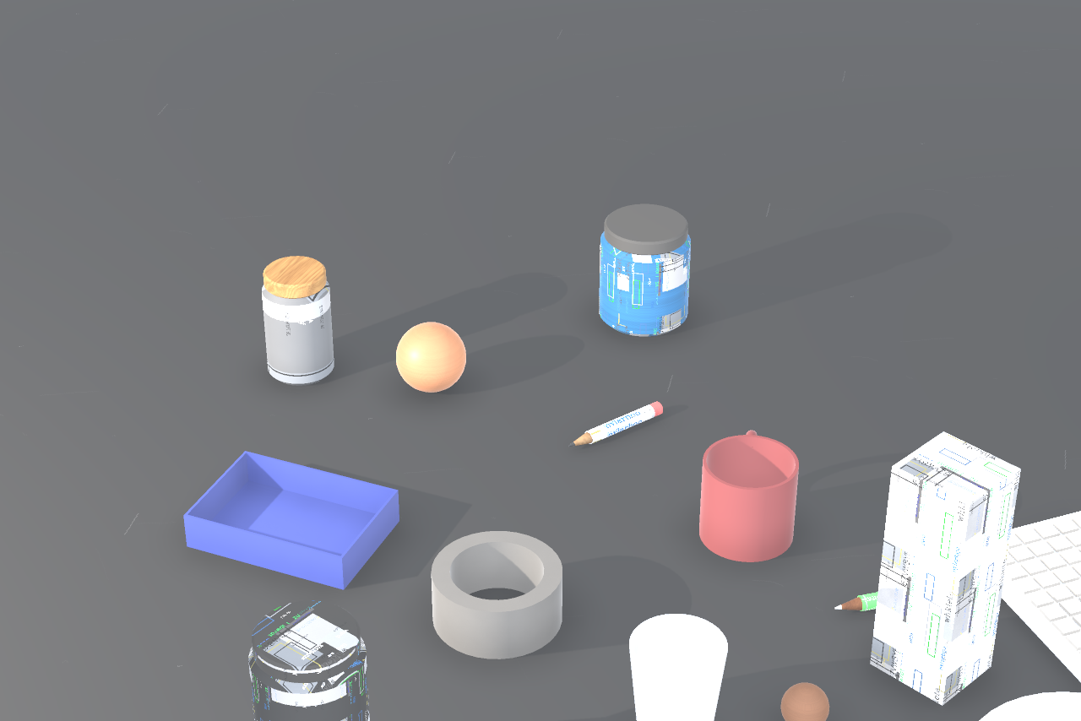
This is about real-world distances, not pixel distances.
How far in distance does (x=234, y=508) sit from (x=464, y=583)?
23.7cm

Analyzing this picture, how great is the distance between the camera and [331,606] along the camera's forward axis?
4.913 ft

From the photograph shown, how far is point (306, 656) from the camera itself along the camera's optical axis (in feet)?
4.762

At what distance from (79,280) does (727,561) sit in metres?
0.793

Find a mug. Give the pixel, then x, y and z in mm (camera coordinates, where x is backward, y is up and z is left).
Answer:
[746, 510], at (-1749, -125, -172)

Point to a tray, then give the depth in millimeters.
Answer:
(292, 519), 1822 millimeters

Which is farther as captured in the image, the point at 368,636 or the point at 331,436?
the point at 331,436

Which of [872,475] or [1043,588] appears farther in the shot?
[872,475]

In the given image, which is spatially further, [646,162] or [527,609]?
[646,162]

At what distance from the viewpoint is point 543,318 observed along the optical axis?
6.938 ft

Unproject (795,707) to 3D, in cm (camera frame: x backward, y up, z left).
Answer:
(-158.0, -26.2, -19.2)

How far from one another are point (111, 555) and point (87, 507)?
0.077 metres

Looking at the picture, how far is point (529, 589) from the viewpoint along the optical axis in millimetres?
1736

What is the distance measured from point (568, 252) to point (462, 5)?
27.00 inches

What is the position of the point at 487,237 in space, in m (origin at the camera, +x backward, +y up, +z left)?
(-2.257, 0.132, 0.057)

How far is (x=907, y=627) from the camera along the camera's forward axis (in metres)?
1.619

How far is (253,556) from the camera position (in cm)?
176.8

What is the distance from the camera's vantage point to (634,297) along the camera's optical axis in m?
2.057

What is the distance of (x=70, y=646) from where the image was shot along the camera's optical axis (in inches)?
66.27
